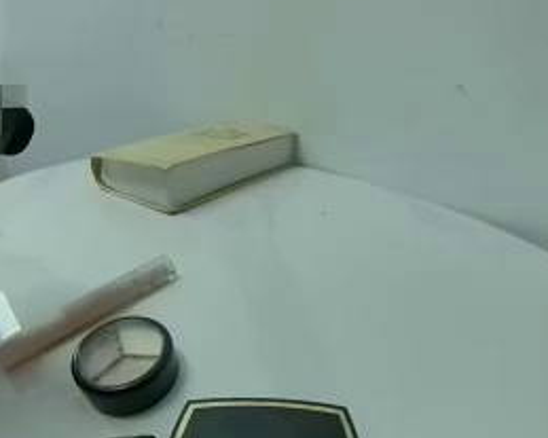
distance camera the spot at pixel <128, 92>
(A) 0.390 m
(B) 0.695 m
(B) 0.695 m

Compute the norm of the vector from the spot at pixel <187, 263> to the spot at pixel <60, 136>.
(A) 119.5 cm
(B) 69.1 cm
(A) 119.5 cm

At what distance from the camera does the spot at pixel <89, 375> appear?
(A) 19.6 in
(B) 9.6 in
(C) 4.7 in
(C) 4.7 in

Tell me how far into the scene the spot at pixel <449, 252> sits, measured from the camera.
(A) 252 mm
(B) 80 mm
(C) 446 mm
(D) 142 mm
(A) 252 mm

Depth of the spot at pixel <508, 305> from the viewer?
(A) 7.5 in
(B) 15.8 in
(A) 7.5 in

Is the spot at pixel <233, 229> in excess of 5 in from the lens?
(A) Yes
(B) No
(A) Yes

